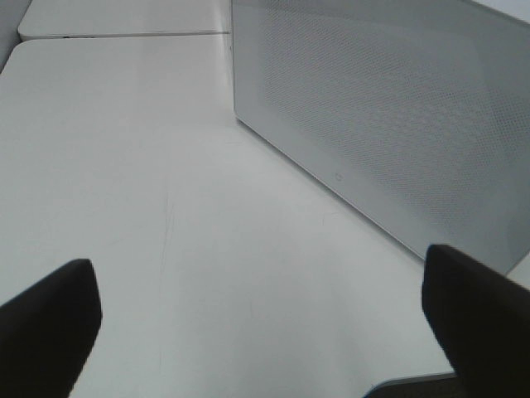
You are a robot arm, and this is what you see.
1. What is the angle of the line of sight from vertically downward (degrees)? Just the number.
38
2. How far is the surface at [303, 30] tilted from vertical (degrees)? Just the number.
1
